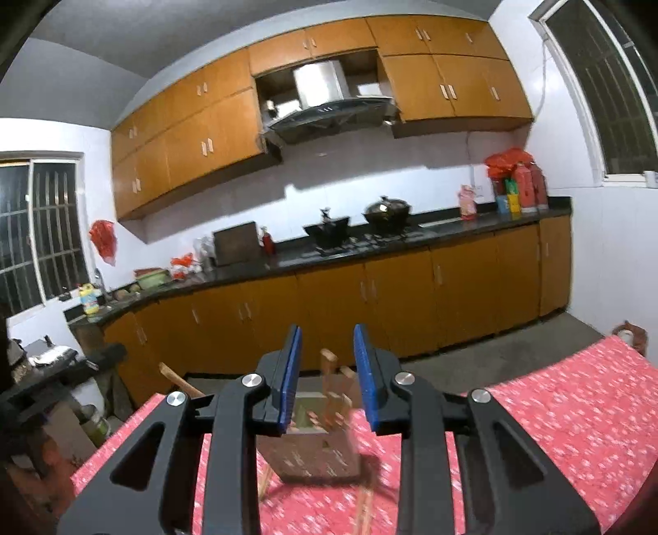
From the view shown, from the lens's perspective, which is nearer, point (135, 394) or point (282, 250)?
point (135, 394)

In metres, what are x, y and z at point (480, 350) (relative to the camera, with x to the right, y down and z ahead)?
(0.965, 0.527, 1.339)

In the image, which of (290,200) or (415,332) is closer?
(415,332)

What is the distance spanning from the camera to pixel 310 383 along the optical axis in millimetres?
1511

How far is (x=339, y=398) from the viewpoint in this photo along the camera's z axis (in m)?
0.202

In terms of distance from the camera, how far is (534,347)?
1.139m

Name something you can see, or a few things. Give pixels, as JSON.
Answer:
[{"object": "red floral tablecloth", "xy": [568, 408]}]

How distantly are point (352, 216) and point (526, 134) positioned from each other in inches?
65.45

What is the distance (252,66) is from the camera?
1353 millimetres

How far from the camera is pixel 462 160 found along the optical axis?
5.524ft

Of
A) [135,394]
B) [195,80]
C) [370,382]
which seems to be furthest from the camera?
[195,80]

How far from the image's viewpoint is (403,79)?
1287 millimetres

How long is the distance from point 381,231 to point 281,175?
0.914 meters

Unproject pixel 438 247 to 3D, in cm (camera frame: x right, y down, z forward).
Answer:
(60.6, -11.2, 130.7)

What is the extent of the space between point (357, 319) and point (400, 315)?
247 millimetres

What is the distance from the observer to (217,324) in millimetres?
1564

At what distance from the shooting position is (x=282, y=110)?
174.9cm

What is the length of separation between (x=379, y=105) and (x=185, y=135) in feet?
4.644
